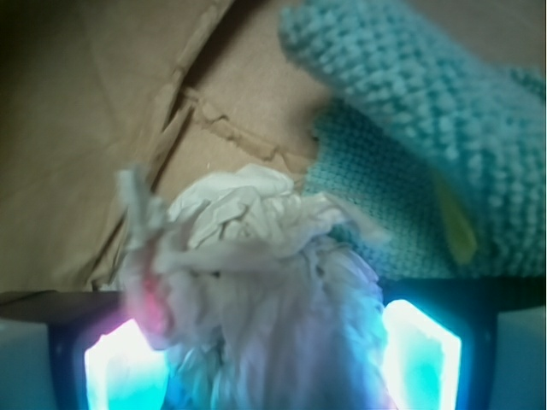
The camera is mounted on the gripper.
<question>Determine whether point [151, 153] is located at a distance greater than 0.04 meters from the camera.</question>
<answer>Yes.</answer>
